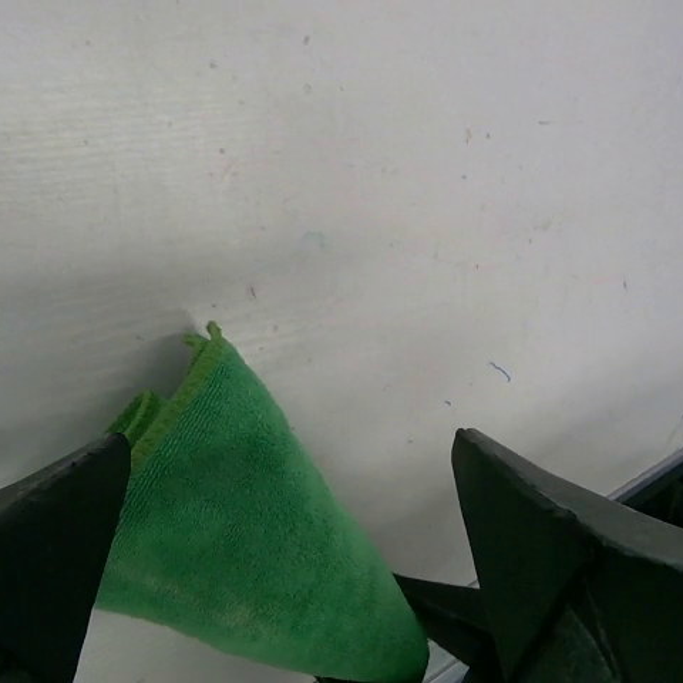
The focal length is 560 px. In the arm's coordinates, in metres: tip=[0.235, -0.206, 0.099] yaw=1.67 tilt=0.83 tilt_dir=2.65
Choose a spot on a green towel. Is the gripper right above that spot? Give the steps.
Green towel: pixel (231, 527)
Where the gripper would land: (234, 402)
Error right in the image ~ -0.006 m
Error up in the image ~ -0.040 m
Image right, in the arm's axes = (cos(yaw), sin(yaw)) = (cos(1.67), sin(1.67)) = (-0.099, 0.995)
Image up, in the arm's axes = (-sin(yaw), cos(yaw)) = (-0.995, -0.099)
Move = error right * image right + error up * image up = -0.006 * (-0.099, 0.995) + (-0.040) * (-0.995, -0.099) = (0.040, -0.002) m
Goal = tip + move = (0.235, -0.206) + (0.040, -0.002) = (0.275, -0.208) m
Length of the move = sqrt(0.040**2 + (-0.002)**2) = 0.040 m
Lined up (within 0.02 m)? 0.040 >= 0.02, so no
